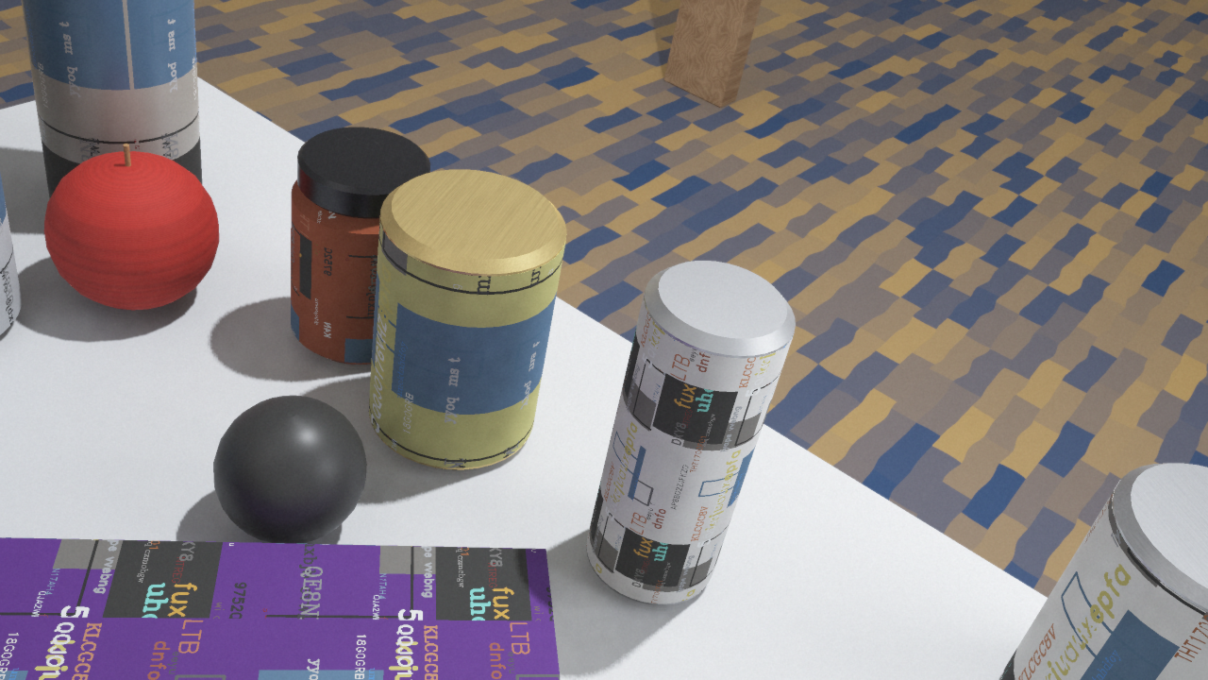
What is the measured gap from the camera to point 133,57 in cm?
53.3

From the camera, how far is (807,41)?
2922 millimetres

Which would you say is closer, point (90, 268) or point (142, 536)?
point (142, 536)

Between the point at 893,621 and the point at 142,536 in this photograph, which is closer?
the point at 142,536

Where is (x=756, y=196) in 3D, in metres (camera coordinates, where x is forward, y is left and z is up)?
(2.229, -0.296, 0.277)

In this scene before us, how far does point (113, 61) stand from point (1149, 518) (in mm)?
472

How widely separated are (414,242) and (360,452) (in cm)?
8.3

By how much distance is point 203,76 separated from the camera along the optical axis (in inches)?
88.01

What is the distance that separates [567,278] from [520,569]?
1487mm

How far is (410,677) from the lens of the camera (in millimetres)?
381

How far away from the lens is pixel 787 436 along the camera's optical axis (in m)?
1.674

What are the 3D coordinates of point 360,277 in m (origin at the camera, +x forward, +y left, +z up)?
(0.502, 0.106, 0.027)

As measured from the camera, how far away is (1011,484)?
167.5 cm

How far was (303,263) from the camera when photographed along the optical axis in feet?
1.665

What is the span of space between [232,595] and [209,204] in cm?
21.2

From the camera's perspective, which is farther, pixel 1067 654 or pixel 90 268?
pixel 90 268

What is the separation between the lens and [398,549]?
1.390ft
